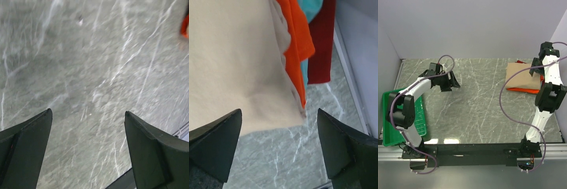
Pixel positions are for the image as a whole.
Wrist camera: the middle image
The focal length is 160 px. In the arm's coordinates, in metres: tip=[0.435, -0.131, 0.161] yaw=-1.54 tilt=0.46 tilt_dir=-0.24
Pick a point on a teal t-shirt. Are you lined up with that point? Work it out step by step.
Teal t-shirt: pixel (311, 8)
Going straight down, the gripper lands at: (277, 103)
Error right in the picture ≈ 0.047 m
Error up in the picture ≈ 0.096 m
Picture right, in the arm's axes = (cos(yaw), sin(yaw)) = (cos(-1.54), sin(-1.54)) = (0.031, -1.000)
Picture up, in the arm's axes = (-sin(yaw), cos(yaw)) = (1.000, 0.031)
Move = error right · picture right + error up · picture up = 0.047 · (0.031, -1.000) + 0.096 · (1.000, 0.031) = (0.097, -0.044) m
Goal = tip + move = (0.435, -0.131) + (0.097, -0.044) = (0.532, -0.175) m
Distance to move = √(0.097² + (-0.044)²) = 0.107 m
Lined up (within 0.02 m)? 0.107 ≥ 0.02, so no
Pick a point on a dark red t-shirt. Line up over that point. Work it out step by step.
Dark red t-shirt: pixel (322, 43)
Going straight down, the gripper lands at: (277, 103)
Error right in the picture ≈ 0.070 m
Error up in the picture ≈ 0.053 m
Picture right, in the arm's axes = (cos(yaw), sin(yaw)) = (cos(-1.54), sin(-1.54)) = (0.031, -1.000)
Picture up, in the arm's axes = (-sin(yaw), cos(yaw)) = (1.000, 0.031)
Move = error right · picture right + error up · picture up = 0.070 · (0.031, -1.000) + 0.053 · (1.000, 0.031) = (0.055, -0.068) m
Goal = tip + move = (0.435, -0.131) + (0.055, -0.068) = (0.490, -0.199) m
Distance to move = √(0.055² + (-0.068)²) = 0.087 m
Lined up before moving (within 0.02 m)? 0.087 ≥ 0.02, so no
